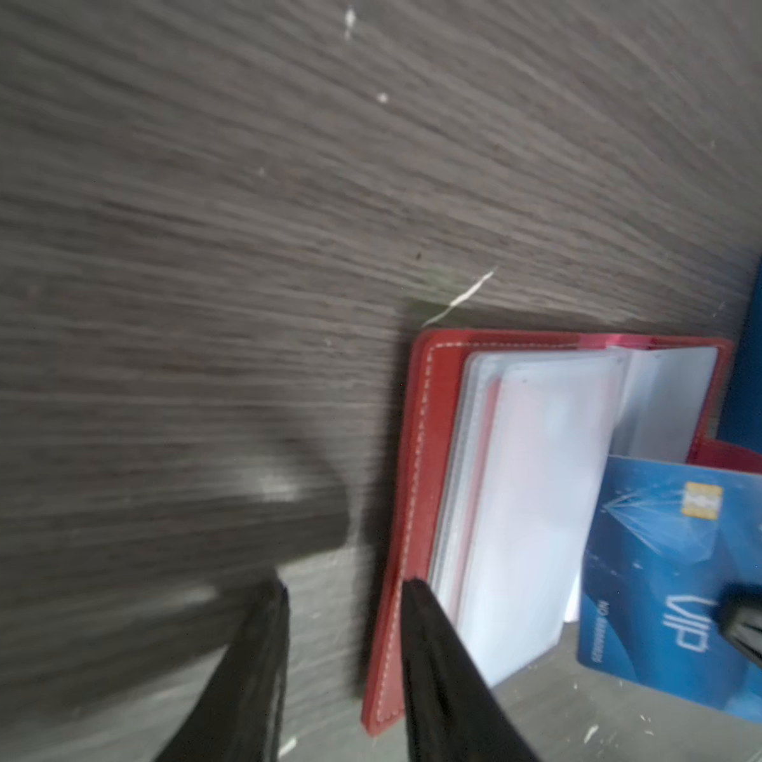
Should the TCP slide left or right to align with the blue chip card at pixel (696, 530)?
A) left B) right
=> B
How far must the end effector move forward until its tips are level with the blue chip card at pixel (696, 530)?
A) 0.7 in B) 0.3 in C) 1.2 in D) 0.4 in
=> C
